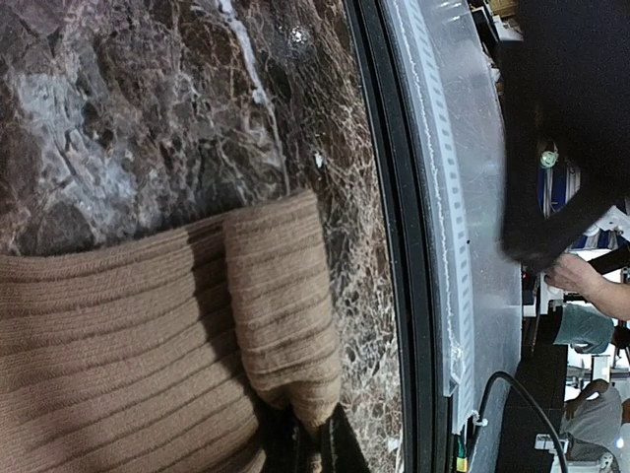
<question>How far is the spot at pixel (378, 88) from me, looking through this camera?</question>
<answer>About 0.163 m</answer>
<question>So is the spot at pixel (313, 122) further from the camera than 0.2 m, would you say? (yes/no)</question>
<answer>No</answer>
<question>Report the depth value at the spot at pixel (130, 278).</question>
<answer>About 0.064 m</answer>
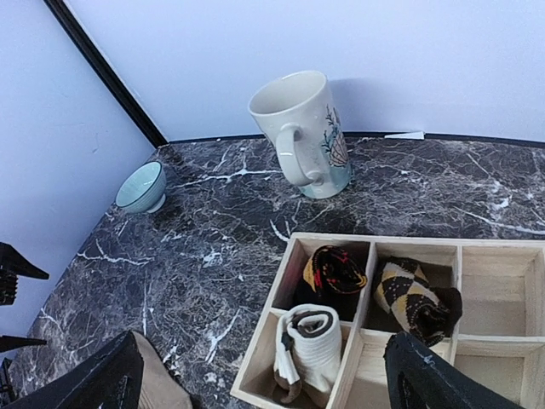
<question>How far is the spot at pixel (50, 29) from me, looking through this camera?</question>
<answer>About 0.486 m</answer>
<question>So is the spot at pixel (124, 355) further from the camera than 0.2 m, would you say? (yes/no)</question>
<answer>No</answer>
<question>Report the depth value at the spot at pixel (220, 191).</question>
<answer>About 0.473 m</answer>
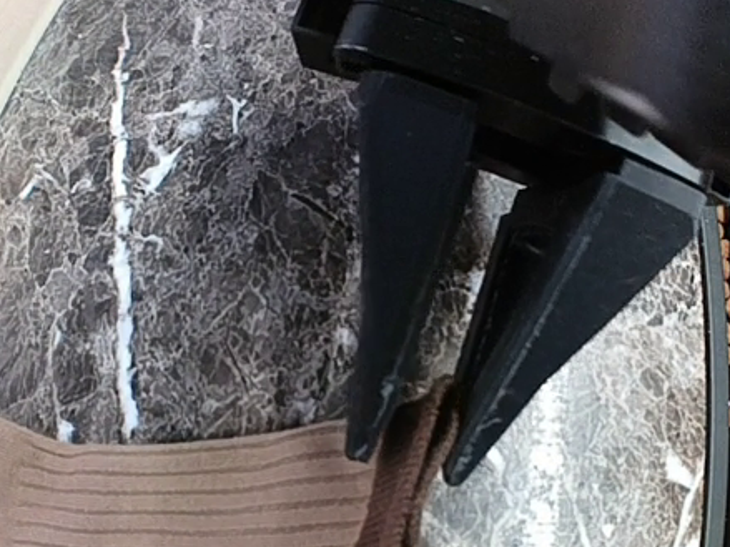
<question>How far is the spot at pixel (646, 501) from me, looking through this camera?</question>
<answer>About 0.162 m</answer>
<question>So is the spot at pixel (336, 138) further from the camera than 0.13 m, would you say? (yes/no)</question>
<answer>Yes</answer>
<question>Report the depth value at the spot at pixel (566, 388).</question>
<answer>About 0.174 m</answer>
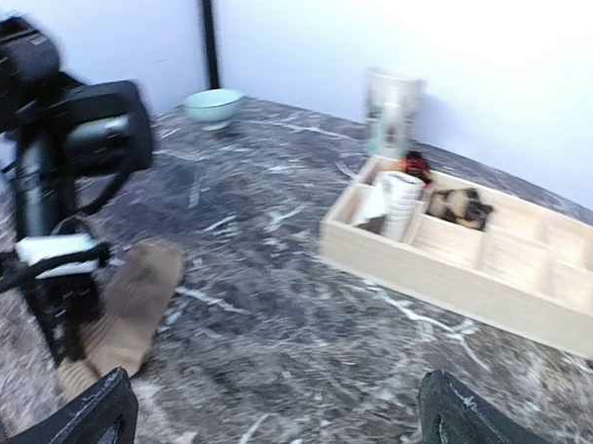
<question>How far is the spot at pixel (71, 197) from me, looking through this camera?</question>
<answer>About 0.225 m</answer>
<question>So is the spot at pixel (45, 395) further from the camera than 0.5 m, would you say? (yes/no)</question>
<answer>No</answer>
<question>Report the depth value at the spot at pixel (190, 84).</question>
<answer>About 0.821 m</answer>
